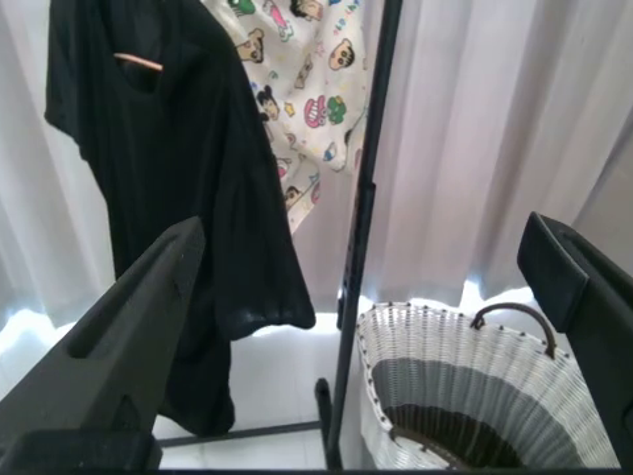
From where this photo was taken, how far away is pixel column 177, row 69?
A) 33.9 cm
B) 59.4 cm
A)
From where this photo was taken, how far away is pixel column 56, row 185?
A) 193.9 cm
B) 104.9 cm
B)
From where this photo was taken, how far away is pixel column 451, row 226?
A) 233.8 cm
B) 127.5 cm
B)
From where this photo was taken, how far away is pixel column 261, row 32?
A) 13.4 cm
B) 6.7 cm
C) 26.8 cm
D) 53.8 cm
D)
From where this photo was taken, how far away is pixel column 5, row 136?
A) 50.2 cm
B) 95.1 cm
B)
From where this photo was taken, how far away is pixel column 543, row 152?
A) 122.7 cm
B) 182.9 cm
A)
